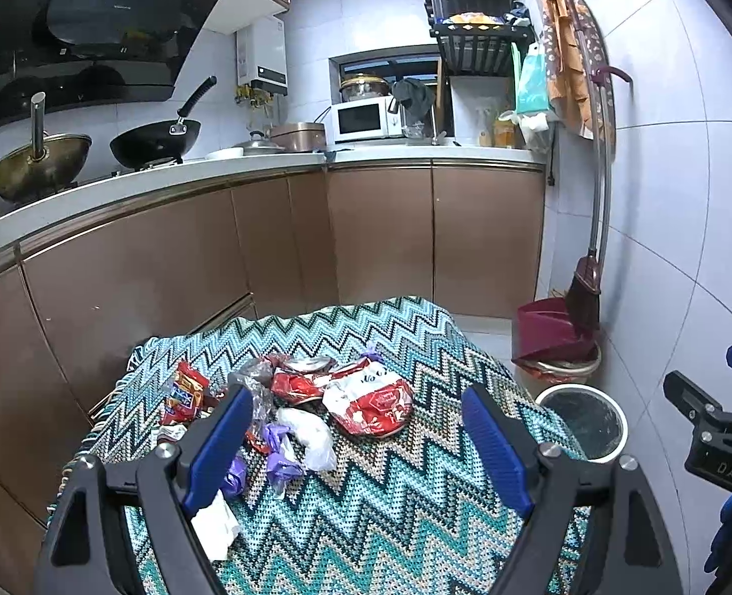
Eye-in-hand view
Where along the depth axis is pixel (286, 238), counting from the camera in meters? Number only. -> 1.003
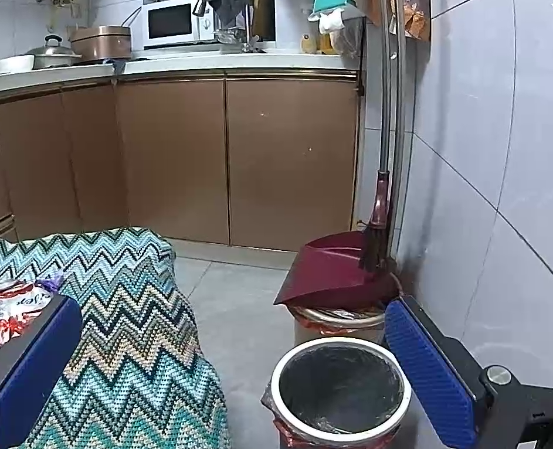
Where along the depth axis is pixel (274, 128), counting from the camera in meters? Number only. -> 1.190
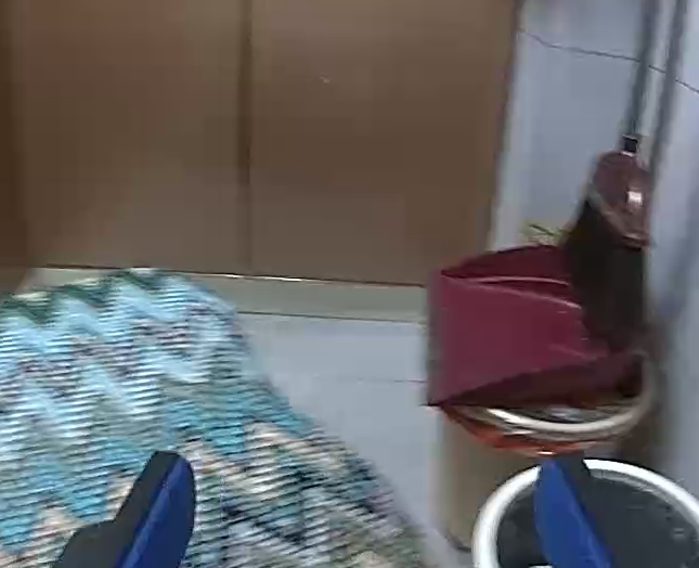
Where along the depth axis is pixel (638, 188), counting from the camera in meters? Number only. -> 0.622
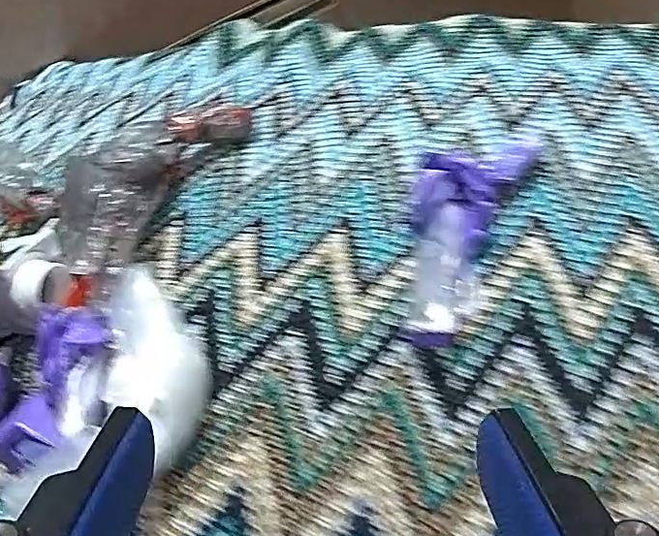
Where along the depth axis is pixel (524, 15), counting from the camera in meters? Number only. -> 0.984
